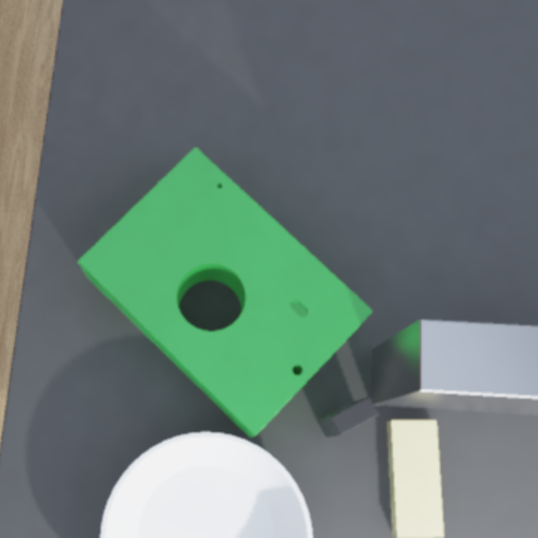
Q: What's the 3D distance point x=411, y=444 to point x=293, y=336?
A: 13 cm.
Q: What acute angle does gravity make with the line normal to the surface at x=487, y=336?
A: 0°.
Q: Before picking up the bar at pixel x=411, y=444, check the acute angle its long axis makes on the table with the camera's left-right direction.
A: 89°.
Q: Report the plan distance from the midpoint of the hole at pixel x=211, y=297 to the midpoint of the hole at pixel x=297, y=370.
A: 8 cm.
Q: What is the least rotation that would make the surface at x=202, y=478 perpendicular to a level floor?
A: 90°.
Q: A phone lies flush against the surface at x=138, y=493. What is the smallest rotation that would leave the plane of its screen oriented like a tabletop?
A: 46°.
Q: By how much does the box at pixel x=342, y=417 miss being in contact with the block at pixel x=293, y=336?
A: 3 cm.
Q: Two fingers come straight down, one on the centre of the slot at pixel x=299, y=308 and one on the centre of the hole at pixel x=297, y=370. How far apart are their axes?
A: 5 cm.
